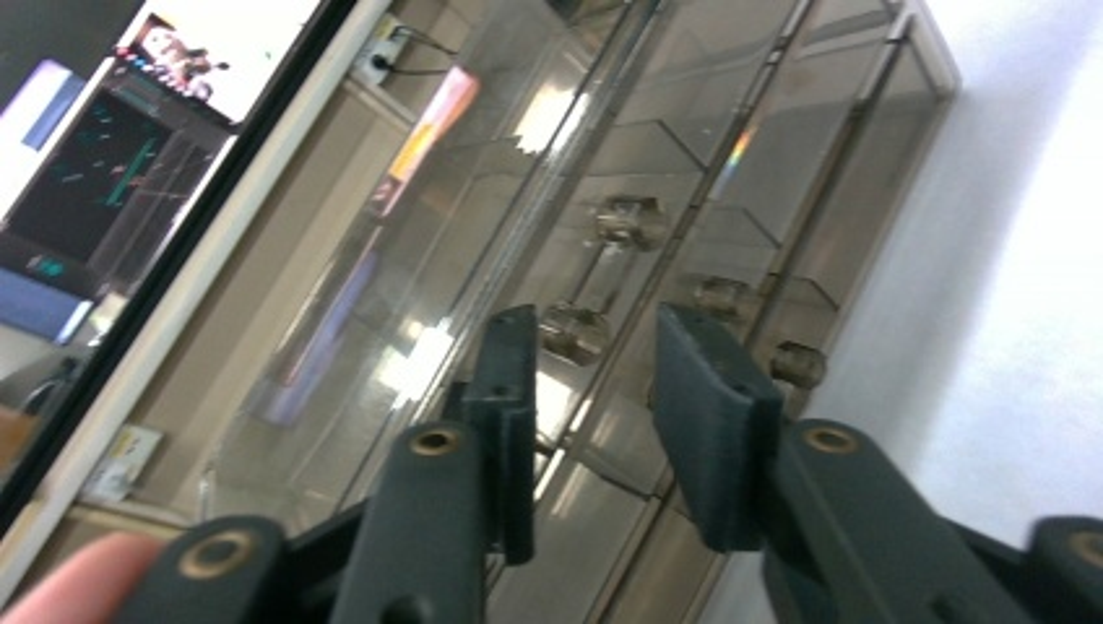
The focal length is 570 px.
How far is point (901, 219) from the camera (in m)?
0.17
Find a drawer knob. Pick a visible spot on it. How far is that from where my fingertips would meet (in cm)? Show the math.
Where the fingertips would meet: at (599, 349), depth: about 11.4 cm
Drawer knob: at (573, 334), depth: about 9.6 cm
Ahead = object depth - fingertip depth = 9.6 - 11.4 = -1.8 cm
Right of the fingertips: about -0.6 cm
Down from the fingertips: about -0.4 cm
Total distance = sqrt(ahead^2 + right^2 + down^2) = sqrt((-1.8)^2 + (-0.6)^2 + (-0.4)^2) = 1.9 cm
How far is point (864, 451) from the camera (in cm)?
6.5
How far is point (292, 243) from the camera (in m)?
1.21
